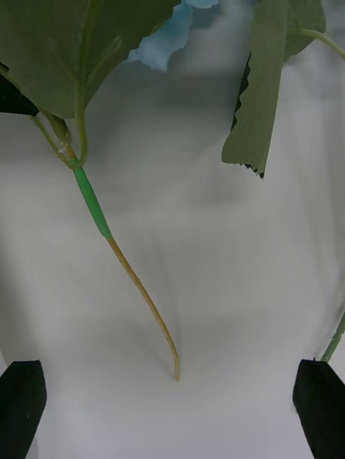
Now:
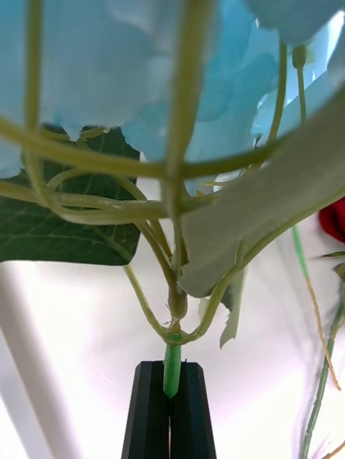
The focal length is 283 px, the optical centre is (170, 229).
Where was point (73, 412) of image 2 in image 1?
[36, 306]
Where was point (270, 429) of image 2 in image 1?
[275, 361]
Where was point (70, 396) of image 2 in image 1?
[32, 284]
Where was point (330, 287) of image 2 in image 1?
out of view
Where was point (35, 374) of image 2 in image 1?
out of view
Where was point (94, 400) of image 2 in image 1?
[65, 294]
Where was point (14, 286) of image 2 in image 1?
out of view
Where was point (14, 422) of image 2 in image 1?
out of view
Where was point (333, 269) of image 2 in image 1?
out of view
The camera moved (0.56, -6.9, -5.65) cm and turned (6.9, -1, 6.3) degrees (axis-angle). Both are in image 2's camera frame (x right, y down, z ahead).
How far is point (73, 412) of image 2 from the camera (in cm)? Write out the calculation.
In image 1: (36, 306)
Lens distortion: too large to triangulate
Estimated depth ~ 21.4 cm
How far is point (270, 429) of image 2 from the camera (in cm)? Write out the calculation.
In image 1: (275, 361)
Lens distortion: too large to triangulate
Estimated depth ~ 26.7 cm
